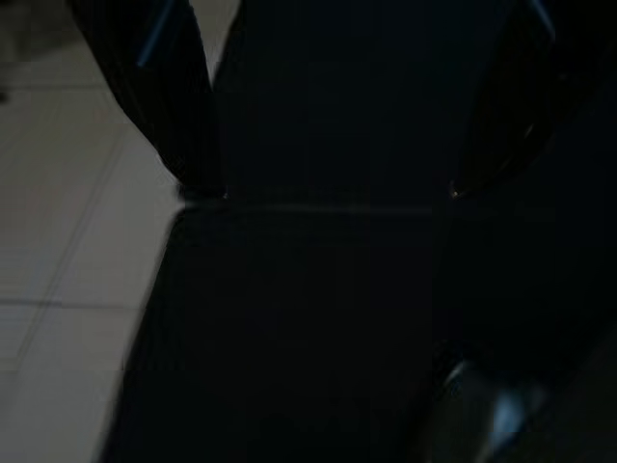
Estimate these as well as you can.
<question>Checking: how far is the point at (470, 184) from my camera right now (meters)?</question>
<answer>0.104 m</answer>
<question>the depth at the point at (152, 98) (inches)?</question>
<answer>2.9 in</answer>
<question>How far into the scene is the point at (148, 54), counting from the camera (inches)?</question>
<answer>2.6 in</answer>
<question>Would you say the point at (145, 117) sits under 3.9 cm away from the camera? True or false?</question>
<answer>false</answer>
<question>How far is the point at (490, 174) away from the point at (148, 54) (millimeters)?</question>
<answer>78 mm</answer>
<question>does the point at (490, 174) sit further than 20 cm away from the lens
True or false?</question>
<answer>false</answer>
